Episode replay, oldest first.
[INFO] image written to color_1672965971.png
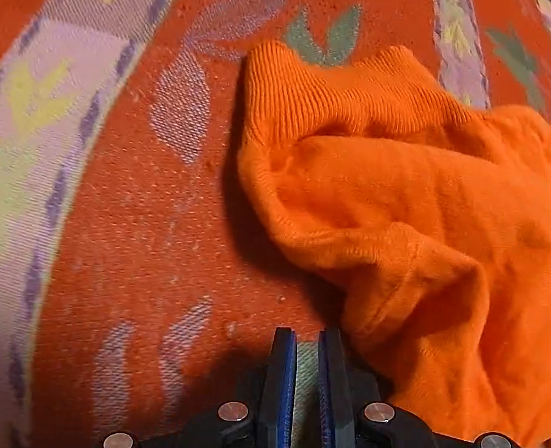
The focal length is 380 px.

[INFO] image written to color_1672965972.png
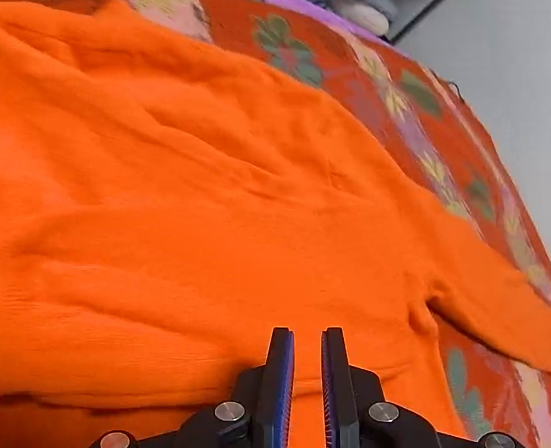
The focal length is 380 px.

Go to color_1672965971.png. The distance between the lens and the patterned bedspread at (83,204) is 0.131 m.
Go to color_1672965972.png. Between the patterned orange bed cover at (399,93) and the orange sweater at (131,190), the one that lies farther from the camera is the patterned orange bed cover.
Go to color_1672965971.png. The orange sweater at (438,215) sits 0.149 m from the camera.
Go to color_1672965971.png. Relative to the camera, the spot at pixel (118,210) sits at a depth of 0.136 m.
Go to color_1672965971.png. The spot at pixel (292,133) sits 0.154 m from the camera.
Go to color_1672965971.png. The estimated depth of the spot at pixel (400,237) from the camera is 0.123 m.
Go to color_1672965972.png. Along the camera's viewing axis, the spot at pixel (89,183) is 0.150 m out.
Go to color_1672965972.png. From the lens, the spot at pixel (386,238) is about 0.236 m away.
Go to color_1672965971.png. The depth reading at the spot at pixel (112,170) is 0.138 m.
